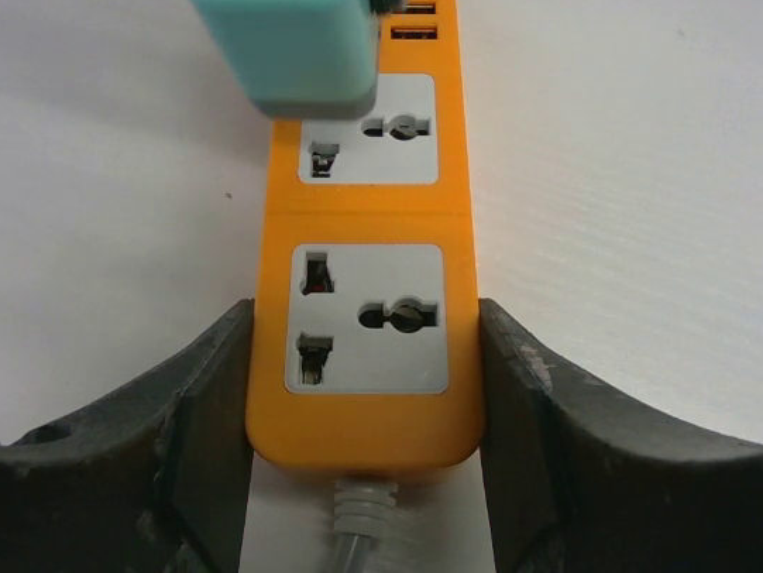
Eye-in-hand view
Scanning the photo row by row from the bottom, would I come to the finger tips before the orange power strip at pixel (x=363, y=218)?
yes
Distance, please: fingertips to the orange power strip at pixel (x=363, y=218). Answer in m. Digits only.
0.025
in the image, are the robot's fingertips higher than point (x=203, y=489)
yes
